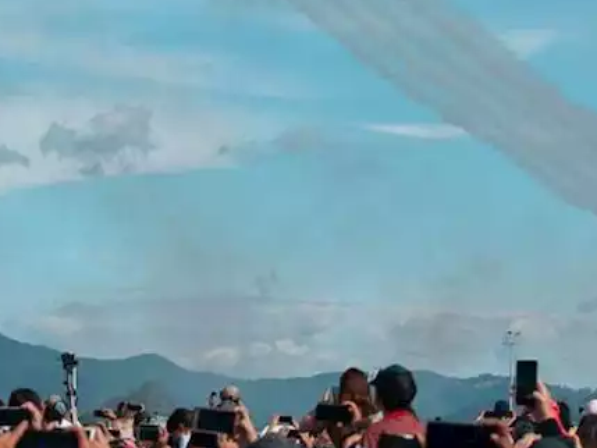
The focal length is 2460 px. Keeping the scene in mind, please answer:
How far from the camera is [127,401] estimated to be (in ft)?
108

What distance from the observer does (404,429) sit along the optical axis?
640 inches

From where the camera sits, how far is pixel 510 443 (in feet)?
41.6

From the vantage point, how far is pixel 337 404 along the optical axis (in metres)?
18.2

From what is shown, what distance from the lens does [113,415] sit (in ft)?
98.1

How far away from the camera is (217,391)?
103 ft

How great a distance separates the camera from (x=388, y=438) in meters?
12.6
